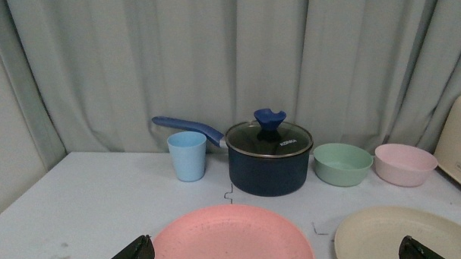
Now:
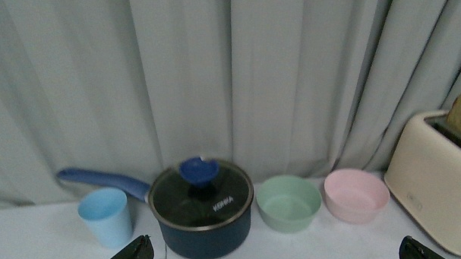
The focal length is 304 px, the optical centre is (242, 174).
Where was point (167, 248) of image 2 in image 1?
[233, 186]
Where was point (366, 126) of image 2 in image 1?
[416, 101]
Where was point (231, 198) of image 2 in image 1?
[295, 140]
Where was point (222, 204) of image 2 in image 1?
[288, 142]
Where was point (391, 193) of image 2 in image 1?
[438, 167]
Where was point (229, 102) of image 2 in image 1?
[299, 68]
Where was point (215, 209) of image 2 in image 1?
[281, 144]
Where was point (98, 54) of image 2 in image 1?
[205, 16]
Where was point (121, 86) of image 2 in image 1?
[217, 45]
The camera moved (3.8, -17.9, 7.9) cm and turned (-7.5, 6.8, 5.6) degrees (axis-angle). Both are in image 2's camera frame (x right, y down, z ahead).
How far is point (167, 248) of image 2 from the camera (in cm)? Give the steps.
Same point in image 1: (233, 186)
Lens distortion: small
Corrected for the turn = (233, 186) rotated by (7.5, -6.8, -5.6) degrees = (196, 149)
Disparity in y = 149 - 248 = -99 px
Pixels from centre = 149 - 174 = -25 px
Depth = (focal length * move down - pixels from centre * move ahead) / disparity = (304 * (-17.9) - (-25) * 7.9) / (-99) = (-5441.6 - (-197.5)) / (-99) = -5244.1 / (-99) = 53.0 cm
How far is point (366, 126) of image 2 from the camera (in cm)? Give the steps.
Same point in image 1: (416, 101)
Lens distortion: small
Corrected for the turn = (416, 101) rotated by (7.5, -6.8, -5.6) degrees = (368, 48)
Disparity in y = 48 - 126 = -78 px
Pixels from centre = 48 - 174 = -126 px
Depth = (focal length * move down - pixels from centre * move ahead) / disparity = (304 * (-17.9) - (-126) * 7.9) / (-78) = (-5441.6 - (-995.4)) / (-78) = -4446.2 / (-78) = 57.0 cm
